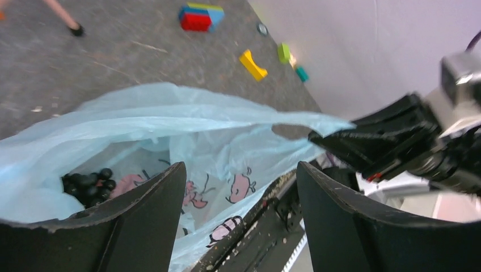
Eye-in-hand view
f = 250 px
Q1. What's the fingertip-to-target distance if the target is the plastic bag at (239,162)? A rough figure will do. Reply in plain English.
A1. Distance from the claw tips to the plastic bag at (239,162) is estimated at 191 mm.

